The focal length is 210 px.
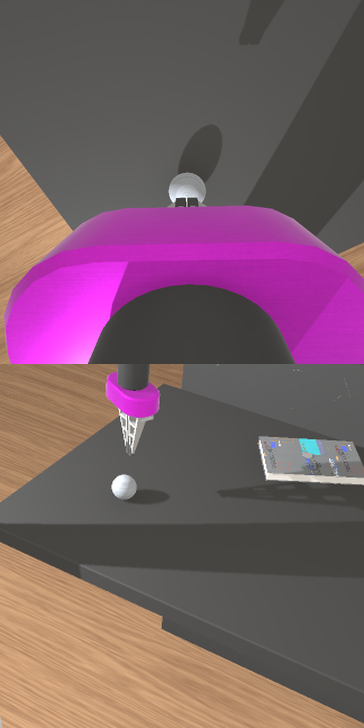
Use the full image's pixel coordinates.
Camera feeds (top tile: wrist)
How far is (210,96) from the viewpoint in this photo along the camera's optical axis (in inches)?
8.72

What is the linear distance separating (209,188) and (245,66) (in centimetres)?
13.4

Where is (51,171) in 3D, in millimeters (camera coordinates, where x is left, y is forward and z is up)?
(152, 246, 13)

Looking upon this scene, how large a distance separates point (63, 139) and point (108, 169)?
2.31 inches

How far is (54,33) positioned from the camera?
21.2 centimetres

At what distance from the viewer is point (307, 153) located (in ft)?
0.763

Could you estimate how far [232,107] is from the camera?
0.223 meters

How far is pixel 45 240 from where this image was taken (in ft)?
4.210

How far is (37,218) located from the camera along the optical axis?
1250 millimetres

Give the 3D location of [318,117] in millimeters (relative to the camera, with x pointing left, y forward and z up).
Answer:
(-147, 223, 70)

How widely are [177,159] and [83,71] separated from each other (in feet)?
0.440

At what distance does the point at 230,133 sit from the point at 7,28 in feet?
0.820

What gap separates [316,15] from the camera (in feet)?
0.660

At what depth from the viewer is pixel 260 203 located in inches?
9.77
